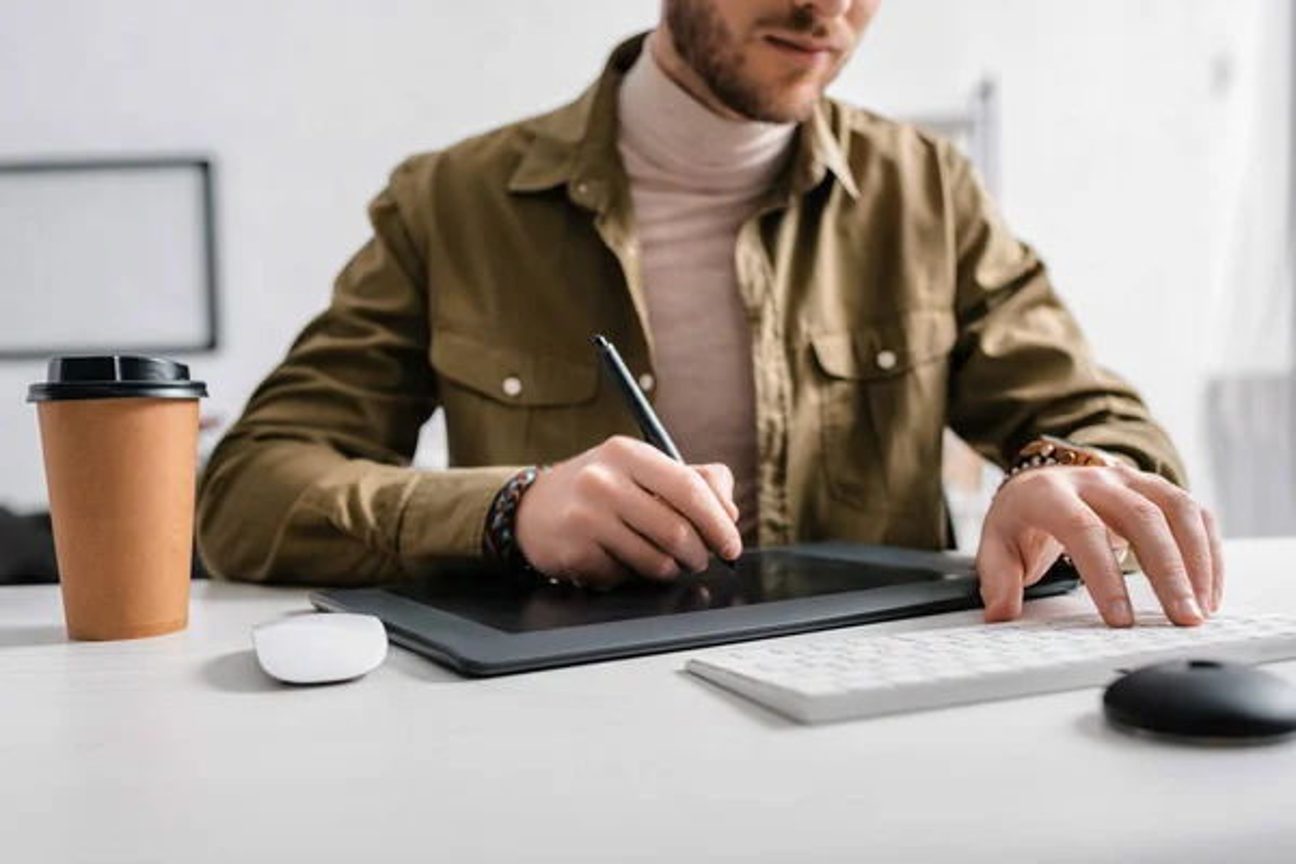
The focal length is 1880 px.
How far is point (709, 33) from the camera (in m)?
1.45
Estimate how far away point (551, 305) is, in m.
1.48
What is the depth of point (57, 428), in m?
0.92
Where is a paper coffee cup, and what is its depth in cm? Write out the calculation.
Position in the image: (122, 491)
Endpoints: (115, 357), (128, 638)
Apparent size = √((128 − 115)² + (638 − 357)²) = 281 px
Real size ≈ 14.0 cm
Distance = focal length × real size / apparent size = 1880 × 14.0 / 281 = 93.7 cm
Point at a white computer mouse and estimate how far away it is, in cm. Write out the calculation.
Position in the image: (320, 646)
Endpoints: (255, 651), (385, 644)
Apparent size = √((385 − 255)² + (651 − 644)²) = 130 px
Real size ≈ 5.8 cm
Distance = focal length × real size / apparent size = 1880 × 5.8 / 130 = 83.9 cm
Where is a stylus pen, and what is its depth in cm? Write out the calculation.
Position in the image: (640, 407)
Endpoints: (597, 338), (735, 564)
Apparent size = √((735 − 597)² + (564 − 338)²) = 265 px
Real size ≈ 16.0 cm
Distance = focal length × real size / apparent size = 1880 × 16.0 / 265 = 113.5 cm
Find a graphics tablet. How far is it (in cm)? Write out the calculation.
Position in the image: (662, 610)
Endpoints: (325, 610), (1076, 577)
Apparent size = √((1076 − 325)² + (610 − 577)²) = 752 px
Real size ≈ 38.9 cm
Distance = focal length × real size / apparent size = 1880 × 38.9 / 752 = 97.2 cm
